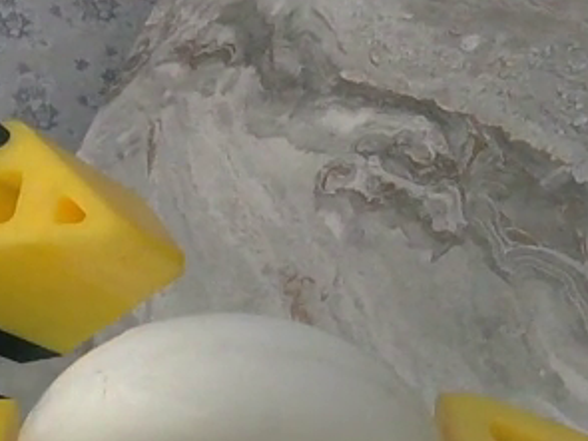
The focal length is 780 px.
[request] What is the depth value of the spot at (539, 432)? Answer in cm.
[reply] Roughly 8.7 cm.
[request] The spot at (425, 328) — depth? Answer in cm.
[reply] The depth is 35.1 cm.
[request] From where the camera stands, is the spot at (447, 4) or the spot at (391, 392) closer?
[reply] Pretty sure it's the spot at (391, 392).
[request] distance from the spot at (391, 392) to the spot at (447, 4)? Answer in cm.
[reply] Roughly 37.3 cm in a straight line.
